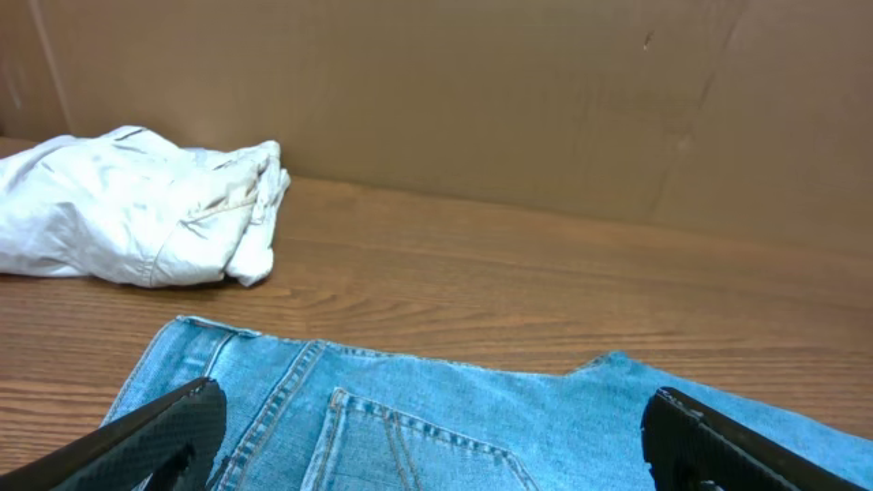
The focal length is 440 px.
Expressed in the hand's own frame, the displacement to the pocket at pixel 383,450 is 3 cm left, 14 cm down and 11 cm forward.
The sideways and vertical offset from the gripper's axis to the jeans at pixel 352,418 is 5 cm left and 14 cm down.
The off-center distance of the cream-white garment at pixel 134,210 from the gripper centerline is 25 cm left.
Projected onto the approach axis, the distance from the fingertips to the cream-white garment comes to 27 cm.
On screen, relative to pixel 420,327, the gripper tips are lower.
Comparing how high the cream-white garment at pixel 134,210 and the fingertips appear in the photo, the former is higher.
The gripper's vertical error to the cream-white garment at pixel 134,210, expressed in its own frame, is 6 cm down.
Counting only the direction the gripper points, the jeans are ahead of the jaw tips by 13 cm.
